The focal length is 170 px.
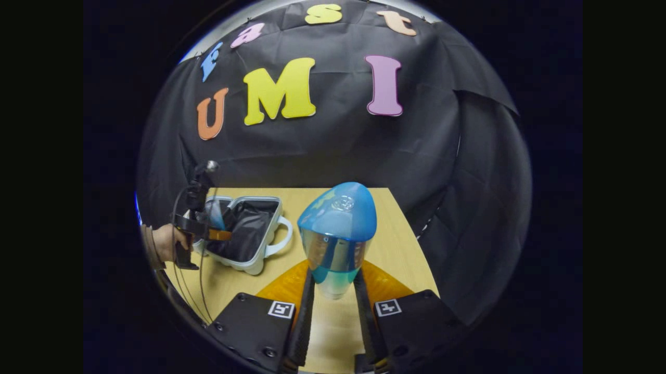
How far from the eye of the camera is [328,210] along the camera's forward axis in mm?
81

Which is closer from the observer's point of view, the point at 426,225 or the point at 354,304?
the point at 354,304

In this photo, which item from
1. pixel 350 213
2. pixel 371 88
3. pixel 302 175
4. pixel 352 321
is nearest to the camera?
pixel 350 213

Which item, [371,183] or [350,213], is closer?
[350,213]

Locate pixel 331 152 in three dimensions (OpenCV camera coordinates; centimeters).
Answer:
(0.5, -25.2, 73.4)

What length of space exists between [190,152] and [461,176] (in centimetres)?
163.6

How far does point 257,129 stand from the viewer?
67.6cm

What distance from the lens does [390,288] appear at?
9.0 centimetres

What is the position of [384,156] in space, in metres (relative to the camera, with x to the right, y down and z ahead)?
(0.252, -0.248, 0.745)

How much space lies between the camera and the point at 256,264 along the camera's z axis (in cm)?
40.1

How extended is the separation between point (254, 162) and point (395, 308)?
34.03 inches

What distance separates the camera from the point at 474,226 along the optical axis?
2.245 ft

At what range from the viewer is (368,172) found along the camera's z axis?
797 millimetres

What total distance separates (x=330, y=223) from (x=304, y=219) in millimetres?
15

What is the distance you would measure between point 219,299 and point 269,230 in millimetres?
303

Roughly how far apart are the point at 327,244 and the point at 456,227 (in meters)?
1.08

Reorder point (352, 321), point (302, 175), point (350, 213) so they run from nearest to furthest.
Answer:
point (350, 213)
point (352, 321)
point (302, 175)

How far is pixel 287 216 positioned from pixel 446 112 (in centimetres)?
96.8

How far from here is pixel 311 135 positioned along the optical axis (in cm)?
68.3

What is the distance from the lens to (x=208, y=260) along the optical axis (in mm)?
446

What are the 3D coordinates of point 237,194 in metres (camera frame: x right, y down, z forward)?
(-0.503, -0.055, 0.828)

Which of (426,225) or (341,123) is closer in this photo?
(341,123)

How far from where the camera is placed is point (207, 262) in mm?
438
